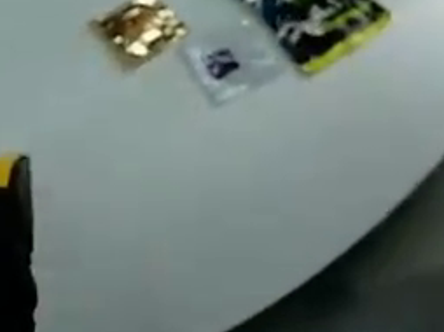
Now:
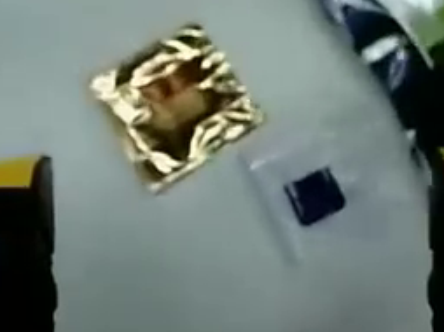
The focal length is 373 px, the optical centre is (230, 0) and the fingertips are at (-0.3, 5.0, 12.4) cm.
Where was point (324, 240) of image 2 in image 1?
[229, 87]
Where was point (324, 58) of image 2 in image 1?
[227, 7]
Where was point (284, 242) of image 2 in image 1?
[206, 87]
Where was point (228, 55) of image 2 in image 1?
[169, 4]
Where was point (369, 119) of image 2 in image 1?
[255, 31]
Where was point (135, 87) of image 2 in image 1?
[117, 22]
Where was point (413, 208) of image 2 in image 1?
[284, 69]
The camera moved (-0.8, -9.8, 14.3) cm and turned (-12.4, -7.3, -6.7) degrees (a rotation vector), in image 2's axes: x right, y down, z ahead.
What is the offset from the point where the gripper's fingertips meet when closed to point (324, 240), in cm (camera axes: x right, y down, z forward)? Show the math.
Same point in image 1: (229, 87)
Lens distortion: too large to triangulate
Estimated depth ≈ 13.3 cm
Right of the camera ≈ 4.1 cm
Down from the camera ≈ 10.4 cm
Offset = (right, down, depth) - fingertips = (4.1, 10.4, 13.3) - (-0.3, 5.0, 12.4) = (4.4, 5.4, 0.9) cm
Between the fingers? no
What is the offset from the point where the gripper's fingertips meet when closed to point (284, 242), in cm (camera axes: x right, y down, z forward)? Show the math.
Same point in image 1: (206, 87)
Lens distortion: too large to triangulate
Estimated depth ≈ 13.3 cm
Right of the camera ≈ 2.3 cm
Down from the camera ≈ 10.3 cm
Offset = (right, down, depth) - fingertips = (2.3, 10.3, 13.3) - (-0.3, 5.0, 12.4) = (2.6, 5.3, 0.9) cm
Between the fingers? no
